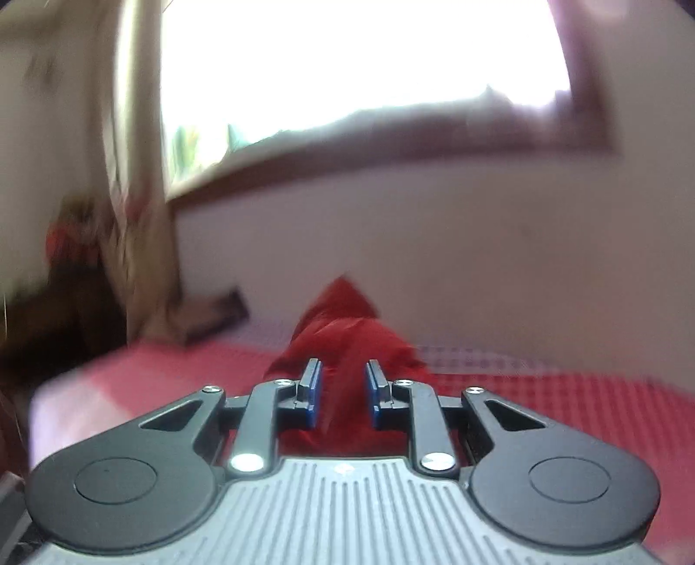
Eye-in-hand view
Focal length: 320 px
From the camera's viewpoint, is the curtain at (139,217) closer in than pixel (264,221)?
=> nope
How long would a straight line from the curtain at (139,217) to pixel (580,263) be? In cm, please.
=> 117.3 centimeters
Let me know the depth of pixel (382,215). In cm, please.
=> 55.0 centimeters
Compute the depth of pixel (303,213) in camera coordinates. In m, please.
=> 0.646 meters
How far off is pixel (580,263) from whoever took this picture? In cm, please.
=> 37.8 centimeters
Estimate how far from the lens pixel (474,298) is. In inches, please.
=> 19.5 inches
